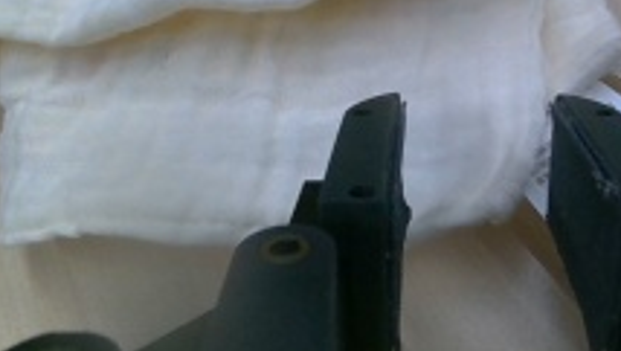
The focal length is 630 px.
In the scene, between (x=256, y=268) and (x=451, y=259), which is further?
(x=451, y=259)

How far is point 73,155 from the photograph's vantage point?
0.435ft

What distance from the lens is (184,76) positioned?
13.2 centimetres

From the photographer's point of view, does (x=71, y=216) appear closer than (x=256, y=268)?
No

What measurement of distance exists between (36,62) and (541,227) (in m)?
0.111

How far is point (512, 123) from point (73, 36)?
0.301 ft

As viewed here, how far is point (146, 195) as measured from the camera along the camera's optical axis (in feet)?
0.401

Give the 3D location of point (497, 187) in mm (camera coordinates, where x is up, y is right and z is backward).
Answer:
(-2, 30, -99)

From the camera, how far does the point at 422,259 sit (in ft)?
0.427

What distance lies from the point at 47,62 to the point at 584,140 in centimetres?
11.4

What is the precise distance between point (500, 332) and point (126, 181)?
75mm

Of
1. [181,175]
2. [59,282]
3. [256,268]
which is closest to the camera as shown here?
[256,268]

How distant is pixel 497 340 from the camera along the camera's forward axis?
0.118 m

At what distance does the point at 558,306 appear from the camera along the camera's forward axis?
117 millimetres

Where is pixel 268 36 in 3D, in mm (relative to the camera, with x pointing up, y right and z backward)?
(29, -8, -132)

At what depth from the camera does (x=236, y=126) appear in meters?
0.123

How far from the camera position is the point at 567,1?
4.39 inches
